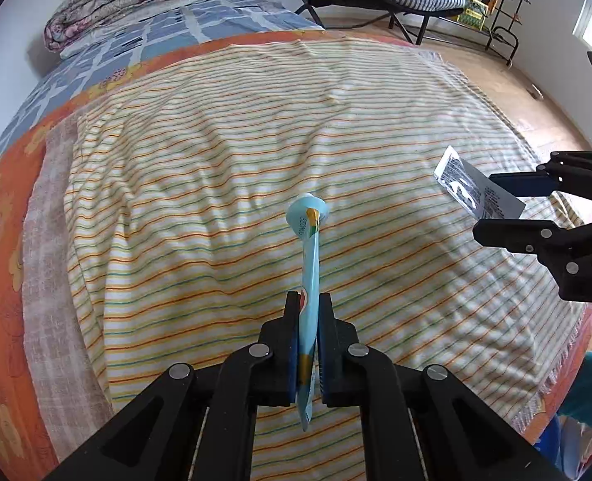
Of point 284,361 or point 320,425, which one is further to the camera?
point 320,425

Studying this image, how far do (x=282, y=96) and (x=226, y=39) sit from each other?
0.246 meters

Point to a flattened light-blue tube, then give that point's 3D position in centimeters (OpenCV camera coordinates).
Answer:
(309,264), at (0.5, 0.9, 10.0)

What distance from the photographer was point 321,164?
17.2 cm

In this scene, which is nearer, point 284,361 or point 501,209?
point 284,361

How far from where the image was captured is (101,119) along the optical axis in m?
0.192

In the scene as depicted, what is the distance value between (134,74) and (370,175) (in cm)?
37.2

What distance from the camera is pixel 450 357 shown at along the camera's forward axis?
0.388ft

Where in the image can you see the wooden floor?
[522,91]

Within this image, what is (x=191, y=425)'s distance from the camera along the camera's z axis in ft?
0.181

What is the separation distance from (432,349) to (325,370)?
0.280ft

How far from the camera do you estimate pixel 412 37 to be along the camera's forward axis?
1.163 metres

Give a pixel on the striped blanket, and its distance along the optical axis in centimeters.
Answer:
(222,180), 16.1 centimeters

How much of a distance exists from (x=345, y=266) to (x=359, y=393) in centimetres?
8.3

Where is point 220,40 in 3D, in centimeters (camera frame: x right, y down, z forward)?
(-13.0, -32.9, 31.3)

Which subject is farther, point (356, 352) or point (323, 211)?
point (323, 211)

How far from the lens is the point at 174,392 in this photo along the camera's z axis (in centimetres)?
5.7

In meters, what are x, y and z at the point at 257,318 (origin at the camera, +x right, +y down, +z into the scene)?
(-0.020, 0.040, 0.126)

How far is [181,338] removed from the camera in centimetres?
11.9

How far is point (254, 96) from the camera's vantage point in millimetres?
207
